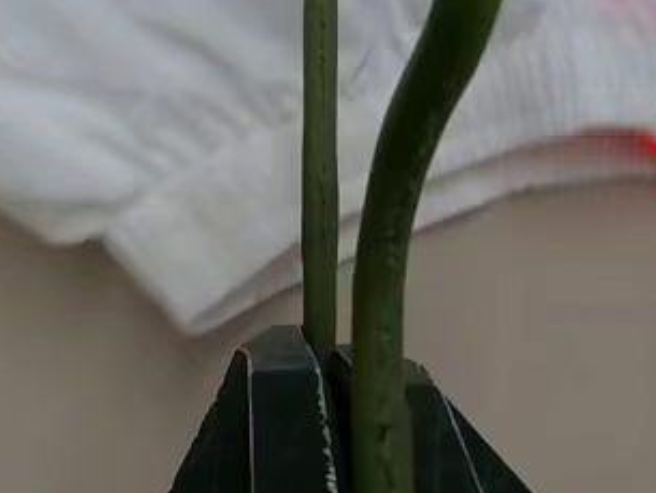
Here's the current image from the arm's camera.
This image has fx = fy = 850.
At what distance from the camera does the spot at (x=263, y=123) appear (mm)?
199
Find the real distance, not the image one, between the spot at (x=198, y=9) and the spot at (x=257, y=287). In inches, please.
2.7
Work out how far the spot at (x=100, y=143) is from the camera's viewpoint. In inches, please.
7.2
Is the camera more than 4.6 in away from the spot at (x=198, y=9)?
Yes
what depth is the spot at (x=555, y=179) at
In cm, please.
22.7
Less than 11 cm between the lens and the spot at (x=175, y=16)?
No
